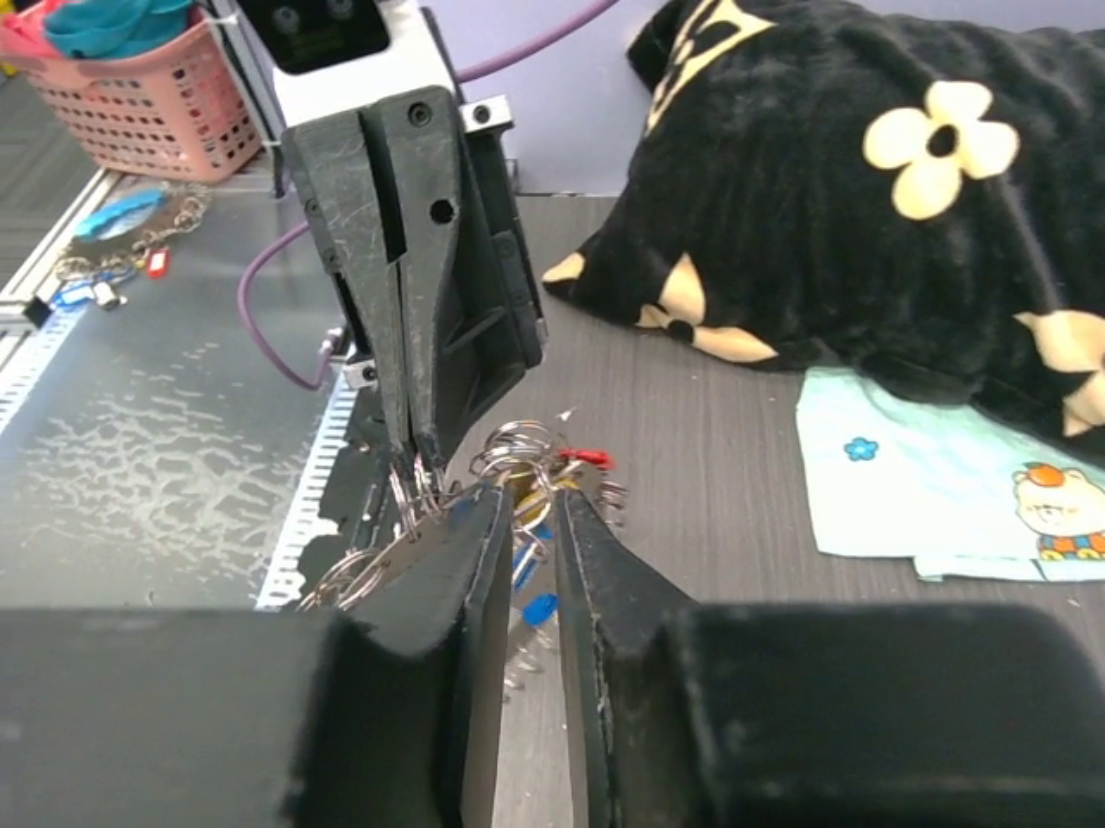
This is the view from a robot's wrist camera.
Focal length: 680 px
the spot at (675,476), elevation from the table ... 0.0 inches
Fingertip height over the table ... 14.9 inches
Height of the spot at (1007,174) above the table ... 7.8 inches
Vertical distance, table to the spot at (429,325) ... 14.6 inches
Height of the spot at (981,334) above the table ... 3.9 inches
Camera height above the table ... 20.1 inches
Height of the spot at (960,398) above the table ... 1.0 inches
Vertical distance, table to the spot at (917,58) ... 8.9 inches
